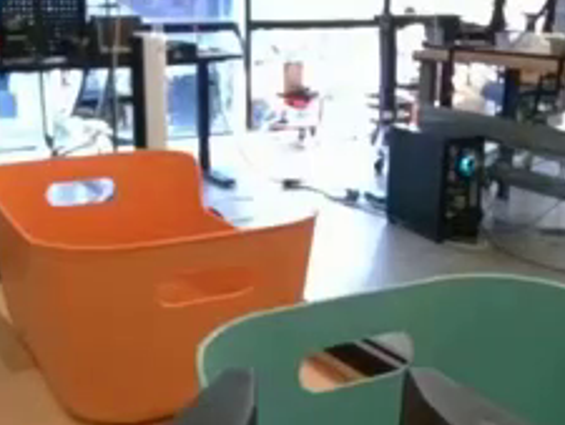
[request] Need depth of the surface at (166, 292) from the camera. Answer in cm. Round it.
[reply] The camera is 45cm from the surface at (166, 292).
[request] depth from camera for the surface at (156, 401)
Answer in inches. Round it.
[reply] 19in, roughly.
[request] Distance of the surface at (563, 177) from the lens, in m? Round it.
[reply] 3.79m.
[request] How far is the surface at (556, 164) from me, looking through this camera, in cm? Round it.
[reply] Maybe 388cm.
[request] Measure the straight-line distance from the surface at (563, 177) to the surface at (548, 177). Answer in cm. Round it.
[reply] I'd say 11cm.
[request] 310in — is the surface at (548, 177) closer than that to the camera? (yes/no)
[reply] Yes.
